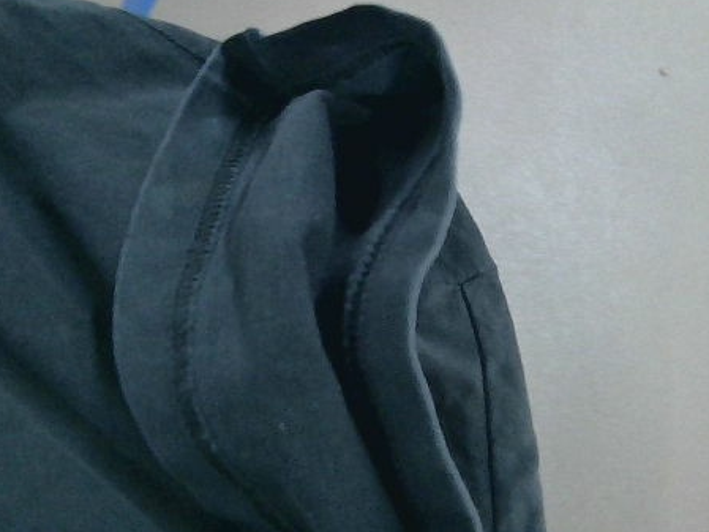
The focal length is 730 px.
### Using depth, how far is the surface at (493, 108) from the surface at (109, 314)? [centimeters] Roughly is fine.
15 centimetres

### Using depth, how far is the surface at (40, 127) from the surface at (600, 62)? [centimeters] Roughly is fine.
19 centimetres

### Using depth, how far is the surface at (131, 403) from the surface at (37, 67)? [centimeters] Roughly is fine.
11 centimetres

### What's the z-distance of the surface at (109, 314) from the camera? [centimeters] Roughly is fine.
About 19 centimetres.

